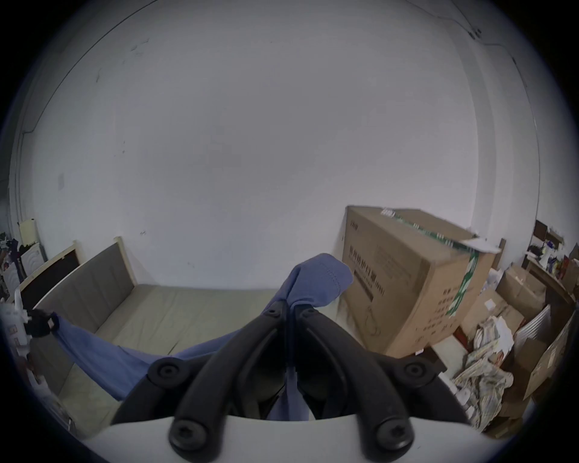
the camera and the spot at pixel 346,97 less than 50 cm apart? no
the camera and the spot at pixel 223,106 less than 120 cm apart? yes
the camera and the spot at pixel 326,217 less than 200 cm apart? yes
